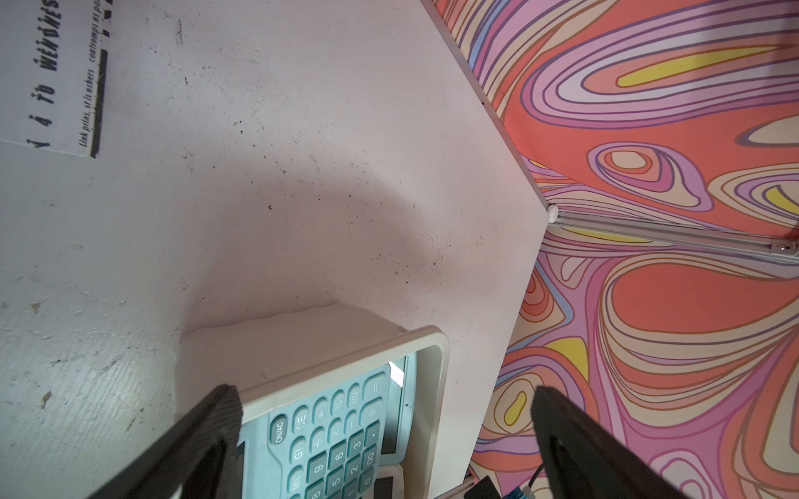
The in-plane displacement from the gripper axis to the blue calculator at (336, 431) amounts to 4.7 cm to the left and 11.9 cm down.
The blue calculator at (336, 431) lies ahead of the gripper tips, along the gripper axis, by 6.3 cm.
